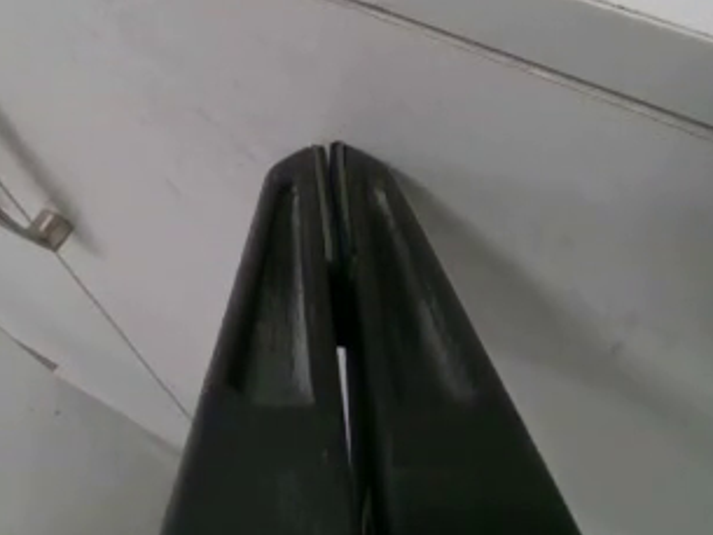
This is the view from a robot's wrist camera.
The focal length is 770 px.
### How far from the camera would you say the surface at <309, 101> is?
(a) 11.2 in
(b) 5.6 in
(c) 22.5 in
(b) 5.6 in

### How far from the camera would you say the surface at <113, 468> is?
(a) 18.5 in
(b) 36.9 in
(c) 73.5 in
(b) 36.9 in

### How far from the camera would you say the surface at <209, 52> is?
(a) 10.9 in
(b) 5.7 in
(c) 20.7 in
(b) 5.7 in

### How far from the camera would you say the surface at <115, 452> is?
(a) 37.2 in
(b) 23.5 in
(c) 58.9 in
(a) 37.2 in

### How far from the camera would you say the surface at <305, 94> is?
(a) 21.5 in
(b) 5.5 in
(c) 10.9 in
(b) 5.5 in

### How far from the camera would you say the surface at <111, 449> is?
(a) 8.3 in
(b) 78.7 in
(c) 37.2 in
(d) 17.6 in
(c) 37.2 in

